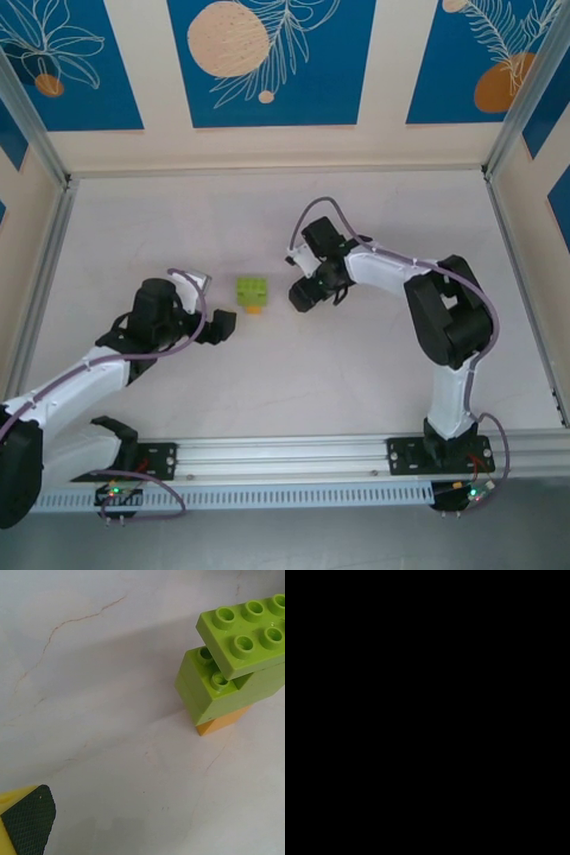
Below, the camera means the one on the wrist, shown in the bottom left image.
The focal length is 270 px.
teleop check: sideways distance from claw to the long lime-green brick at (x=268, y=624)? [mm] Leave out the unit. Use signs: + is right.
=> +38
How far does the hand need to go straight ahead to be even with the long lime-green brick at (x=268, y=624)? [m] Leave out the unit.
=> 0.06
